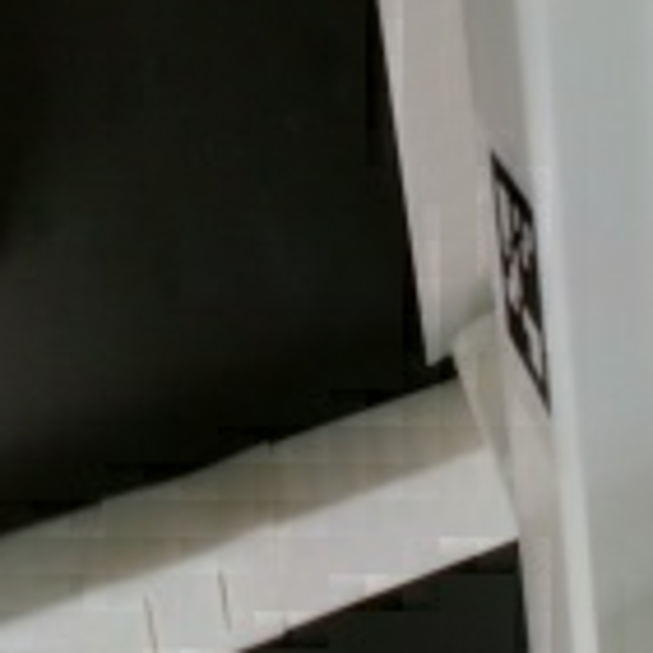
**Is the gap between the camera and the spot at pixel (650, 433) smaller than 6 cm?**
No

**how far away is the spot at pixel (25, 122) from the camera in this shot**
20.8 cm

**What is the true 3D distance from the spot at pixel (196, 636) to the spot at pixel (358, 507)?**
5.0 cm

